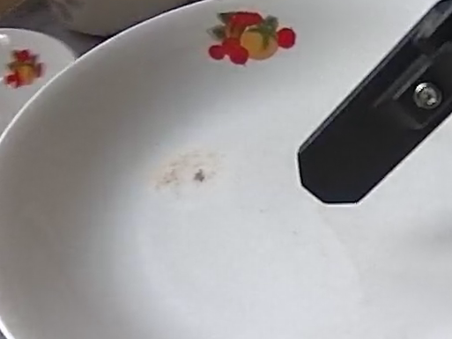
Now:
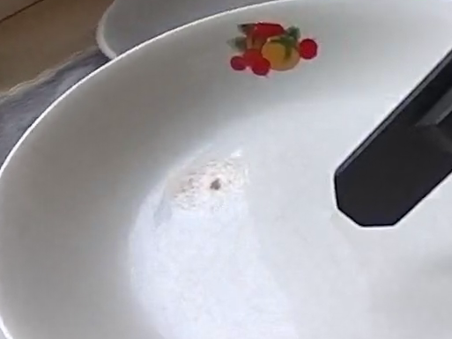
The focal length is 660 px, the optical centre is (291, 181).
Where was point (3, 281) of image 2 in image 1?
moved
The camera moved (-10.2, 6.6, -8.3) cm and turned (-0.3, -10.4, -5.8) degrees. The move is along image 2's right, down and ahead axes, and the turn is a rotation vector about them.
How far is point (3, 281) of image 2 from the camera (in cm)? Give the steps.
Same point in image 1: it moved, so can't triangulate
Depth ≈ 13.7 cm
